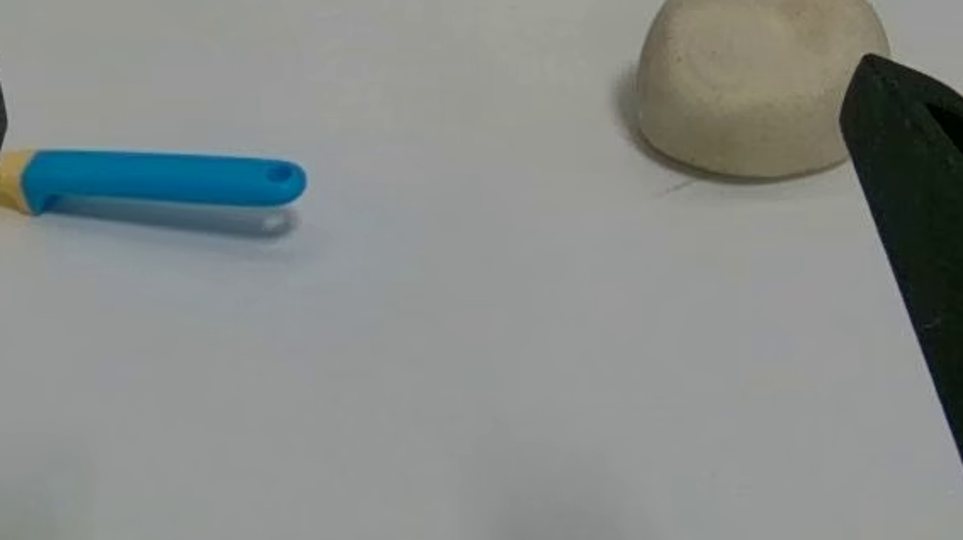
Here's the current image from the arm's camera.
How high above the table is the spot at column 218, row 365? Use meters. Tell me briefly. Its height is 0.000 m.
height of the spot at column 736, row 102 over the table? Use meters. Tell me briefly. It's 0.028 m up.
